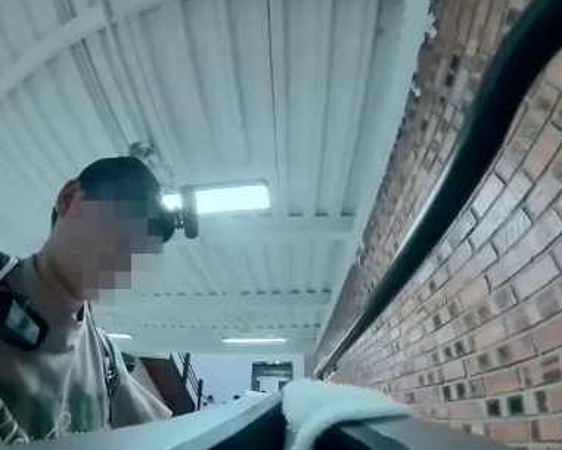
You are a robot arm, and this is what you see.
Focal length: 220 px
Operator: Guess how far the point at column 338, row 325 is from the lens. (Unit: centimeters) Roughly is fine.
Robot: 214 cm
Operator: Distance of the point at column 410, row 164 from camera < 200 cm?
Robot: Yes
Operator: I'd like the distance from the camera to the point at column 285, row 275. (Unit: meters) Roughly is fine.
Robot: 2.73 m
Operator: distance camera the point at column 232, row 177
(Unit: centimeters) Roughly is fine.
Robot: 173 cm
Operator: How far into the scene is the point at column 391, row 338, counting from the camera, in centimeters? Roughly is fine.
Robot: 94 cm
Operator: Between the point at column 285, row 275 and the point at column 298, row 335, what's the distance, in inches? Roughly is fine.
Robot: 78 in
